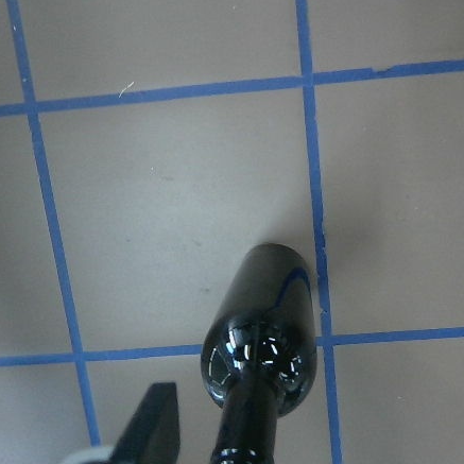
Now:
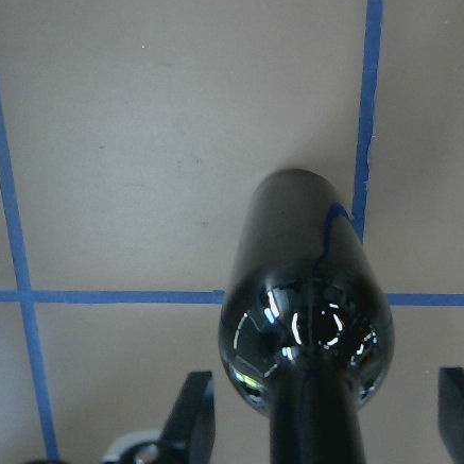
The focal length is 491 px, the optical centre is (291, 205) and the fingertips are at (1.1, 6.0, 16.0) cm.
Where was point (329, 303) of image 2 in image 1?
[269, 337]
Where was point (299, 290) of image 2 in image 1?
[249, 329]
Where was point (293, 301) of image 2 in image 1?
[245, 337]
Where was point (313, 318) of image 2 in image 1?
[257, 347]
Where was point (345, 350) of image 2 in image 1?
[277, 368]
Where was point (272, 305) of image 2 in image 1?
[231, 340]
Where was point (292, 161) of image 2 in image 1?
[266, 238]
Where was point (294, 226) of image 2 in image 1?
[250, 286]
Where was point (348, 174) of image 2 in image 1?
[310, 244]
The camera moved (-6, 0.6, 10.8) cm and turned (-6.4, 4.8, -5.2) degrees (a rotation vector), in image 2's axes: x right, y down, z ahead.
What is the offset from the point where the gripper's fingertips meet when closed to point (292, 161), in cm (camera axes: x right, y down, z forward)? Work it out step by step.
Match in image 1: (266, 238)
Lens distortion: small
Corrected for the turn = (266, 238) rotated by (6.4, -4.8, 5.2) degrees = (224, 179)
Parallax in x = 224 − 292 = -68 px
Pixels from centre = 224 − 291 = -67 px
Depth = (focal length × move right − pixels from centre × move ahead) ÷ parallax = (491 × (-6) − (-67) × 10.8) ÷ (-68) = (-2946 − (-723.6)) ÷ (-68) = -2222.4 ÷ (-68) = 32.7 cm
Right of the camera = (x − centre x) × depth ÷ focal length = (292 − 291) × 32.7 ÷ 491 = 0.1 cm
Down from the camera = (y − centre y) × depth ÷ focal length = (161 − 205) × 32.7 ÷ 491 = -2.9 cm
Offset = (right, down, depth) − fingertips = (0.1, -2.9, 32.7) − (1.1, 6.0, 16.0) = (-1.0, -8.9, 16.7) cm
Between the fingers? no
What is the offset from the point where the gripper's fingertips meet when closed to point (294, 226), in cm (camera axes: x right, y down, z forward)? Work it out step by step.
Match in image 1: (250, 286)
Lens distortion: small
Corrected for the turn = (250, 286) rotated by (6.4, -4.8, 5.2) degrees = (204, 225)
Parallax in x = 204 − 294 = -90 px
Pixels from centre = 204 − 291 = -87 px
Depth = (focal length × move right − pixels from centre × move ahead) ÷ parallax = (491 × (-6) − (-87) × 10.8) ÷ (-90) = (-2946 − (-939.6)) ÷ (-90) = -2006.4 ÷ (-90) = 22.3 cm
Right of the camera = (x − centre x) × depth ÷ focal length = (294 − 291) × 22.3 ÷ 491 = 0.1 cm
Down from the camera = (y − centre y) × depth ÷ focal length = (226 − 205) × 22.3 ÷ 491 = 1.0 cm
Offset = (right, down, depth) − fingertips = (0.1, 1.0, 22.3) − (1.1, 6.0, 16.0) = (-1.0, -5.0, 6.3) cm
Between the fingers? no
